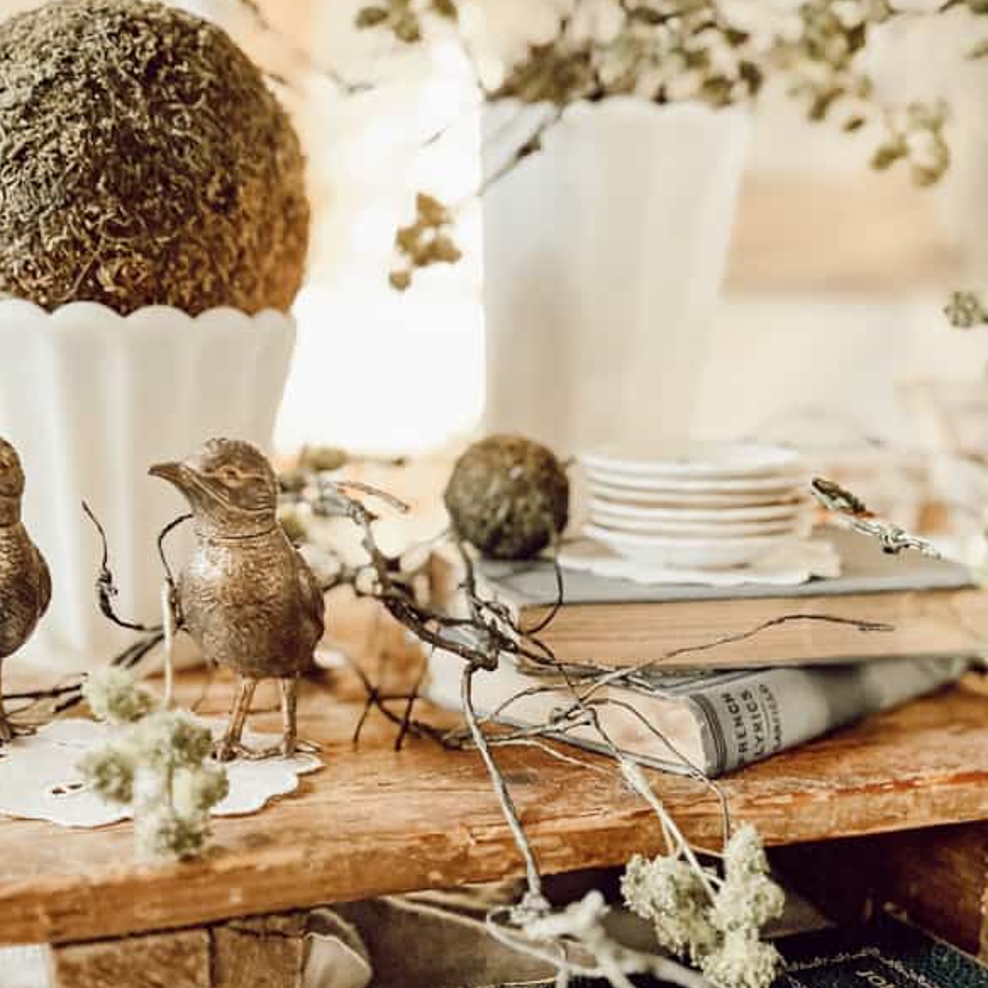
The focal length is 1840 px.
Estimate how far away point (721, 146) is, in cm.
69.8
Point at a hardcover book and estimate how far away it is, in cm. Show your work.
Position in the image: (697, 707)
Edges: (432, 702), (966, 666)
Apparent size = √((966 - 432)² + (702 - 666)²) = 535 px
Actual size ≈ 16.1 cm
Distance = focal length · actual size / apparent size = 1840 · 16.1 / 535 = 55.4 cm
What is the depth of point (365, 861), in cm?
48.4
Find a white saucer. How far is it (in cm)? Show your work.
Position in the image: (700, 517)
Edges: (587, 514), (812, 521)
Apparent size = √((812 - 587)² + (521 - 514)²) = 225 px
Actual size ≈ 7.4 cm
Distance = focal length · actual size / apparent size = 1840 · 7.4 / 225 = 60.5 cm
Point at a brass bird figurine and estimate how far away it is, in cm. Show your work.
Position in the image: (246, 582)
Edges: (216, 439), (283, 754)
Apparent size = √((283 - 216)² + (754 - 439)²) = 322 px
Actual size ≈ 8.9 cm
Distance = focal length · actual size / apparent size = 1840 · 8.9 / 322 = 50.9 cm
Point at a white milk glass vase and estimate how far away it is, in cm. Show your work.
Position in the image: (605, 265)
Edges: (568, 451), (636, 99)
Apparent size = √((636 - 568)² + (451 - 99)²) = 359 px
Actual size ≈ 13.9 cm
Distance = focal length · actual size / apparent size = 1840 · 13.9 / 359 = 71.2 cm
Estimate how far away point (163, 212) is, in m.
0.577
